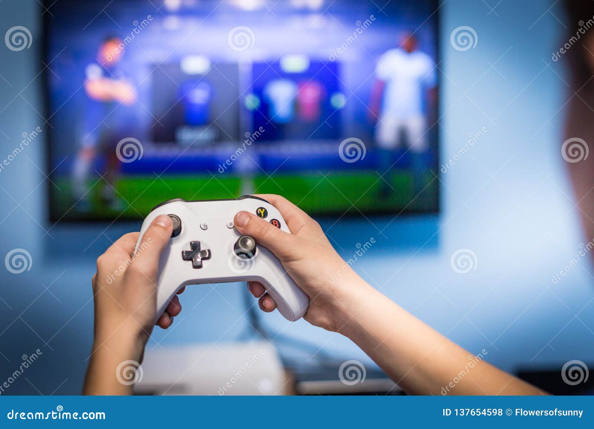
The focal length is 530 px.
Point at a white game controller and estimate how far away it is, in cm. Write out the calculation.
Position in the image: (221, 252)
Edge pixels: (142, 222), (306, 295)
Span in pixels = √((306 - 142)² + (295 - 222)²) = 180 px
Physical span ≈ 15.0 cm
Depth = focal length · physical span / span in pixels = 530 · 15.0 / 180 = 44.2 cm
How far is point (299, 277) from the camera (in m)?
0.457
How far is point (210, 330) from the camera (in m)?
0.571
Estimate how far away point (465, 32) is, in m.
0.556
